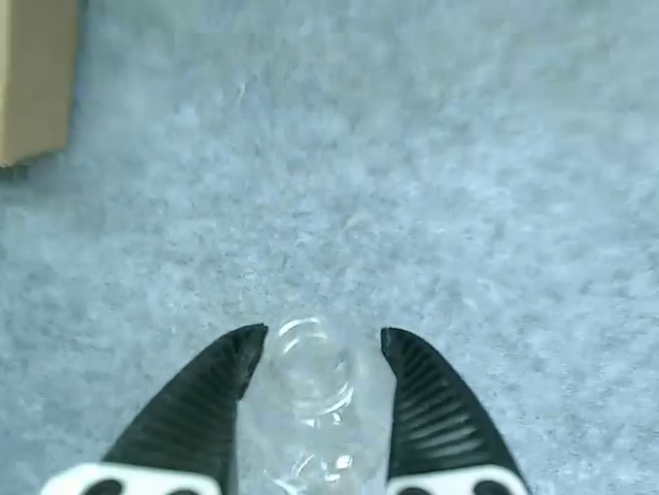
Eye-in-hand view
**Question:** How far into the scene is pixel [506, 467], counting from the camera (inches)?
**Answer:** 3.1 inches

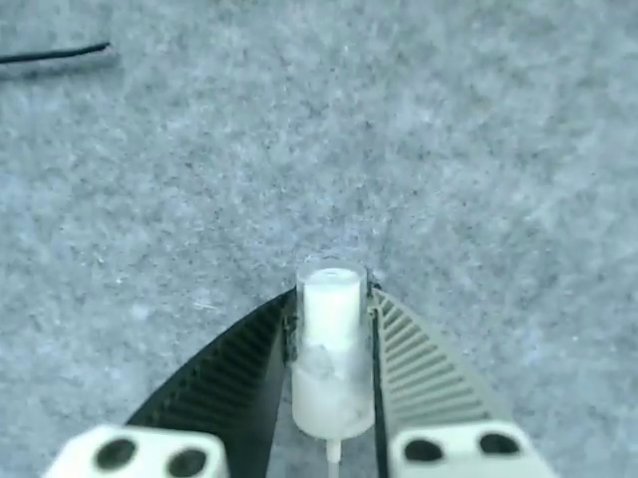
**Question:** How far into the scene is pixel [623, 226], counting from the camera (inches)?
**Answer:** 6.5 inches

